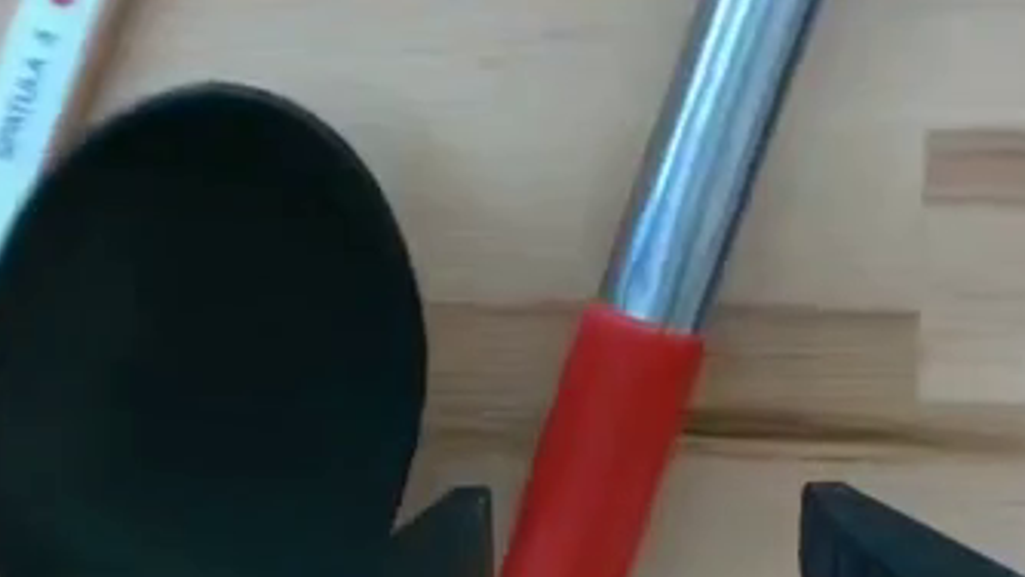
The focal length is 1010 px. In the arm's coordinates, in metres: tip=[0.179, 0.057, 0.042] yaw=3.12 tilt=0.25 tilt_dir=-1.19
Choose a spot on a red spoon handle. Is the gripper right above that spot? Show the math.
Red spoon handle: at (593, 511)
Where the gripper would land: (674, 452)
Gap right in the picture ~ -0.012 m
Gap up in the picture ~ -0.008 m
Picture right, in the arm's axes = (cos(yaw), sin(yaw)) = (cos(3.12), sin(3.12)) = (-1.000, 0.022)
Picture up, in the arm's axes = (-sin(yaw), cos(yaw)) = (-0.022, -1.000)
Move = gap right * picture right + gap up * picture up = -0.012 * (-1.000, 0.022) + (-0.008) * (-0.022, -1.000) = (0.012, 0.008) m
Goal = tip + move = (0.179, 0.057) + (0.012, 0.008) = (0.191, 0.065) m
Distance to move = sqrt(0.012**2 + 0.008**2) = 0.014 m
Lined up (within 0.02 m)? 0.014 < 0.02, so yes
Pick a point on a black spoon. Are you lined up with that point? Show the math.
Black spoon: at (194, 280)
Where the gripper would land: (674, 452)
Gap right in the picture ~ -0.068 m
Gap up in the picture ~ 0.026 m
Picture right, in the arm's axes = (cos(yaw), sin(yaw)) = (cos(3.12), sin(3.12)) = (-1.000, 0.022)
Picture up, in the arm's axes = (-sin(yaw), cos(yaw)) = (-0.022, -1.000)
Move = gap right * picture right + gap up * picture up = -0.068 * (-1.000, 0.022) + 0.026 * (-0.022, -1.000) = (0.067, -0.027) m
Goal = tip + move = (0.179, 0.057) + (0.067, -0.027) = (0.246, 0.030) m
Distance to move = sqrt(0.067**2 + (-0.027)**2) = 0.072 m
Lined up (within 0.02 m)? 0.072 >= 0.02, so no
